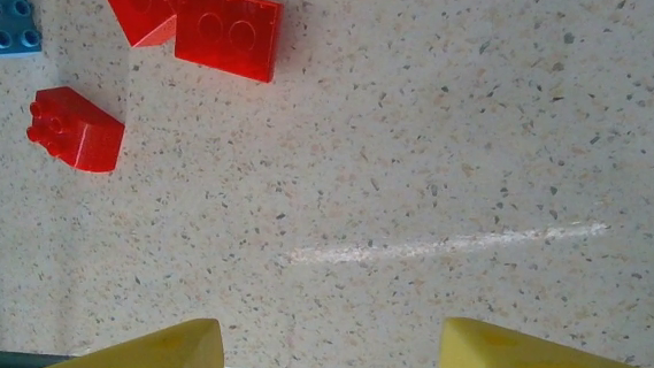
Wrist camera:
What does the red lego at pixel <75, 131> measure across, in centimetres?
Maybe 3.5 centimetres.
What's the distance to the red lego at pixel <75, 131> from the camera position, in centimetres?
Estimated at 24.4 centimetres.
